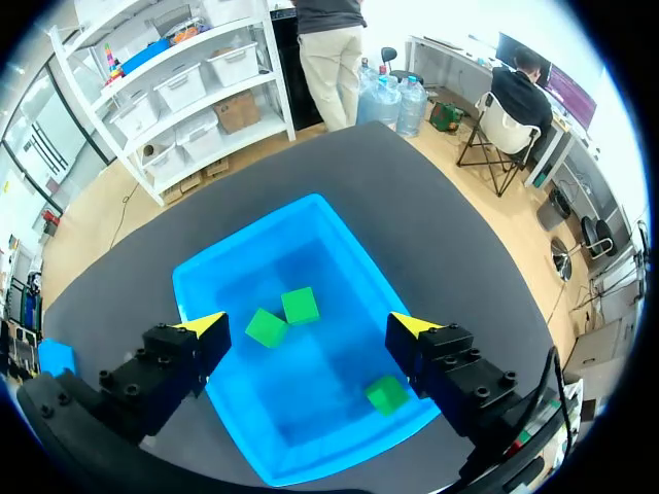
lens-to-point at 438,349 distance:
7.3 centimetres
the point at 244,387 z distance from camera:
18.6 centimetres
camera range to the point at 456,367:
6.2 centimetres
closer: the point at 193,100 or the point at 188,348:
The point at 188,348
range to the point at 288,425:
16.4 centimetres
